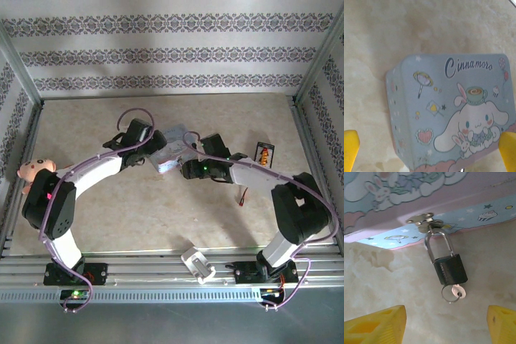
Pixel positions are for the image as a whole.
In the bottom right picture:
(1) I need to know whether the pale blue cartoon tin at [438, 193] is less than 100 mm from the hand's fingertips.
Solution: yes
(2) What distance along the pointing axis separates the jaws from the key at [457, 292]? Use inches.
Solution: 2.2 in
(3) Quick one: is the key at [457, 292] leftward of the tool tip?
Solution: no
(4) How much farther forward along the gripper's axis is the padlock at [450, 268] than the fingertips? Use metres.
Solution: 0.049 m
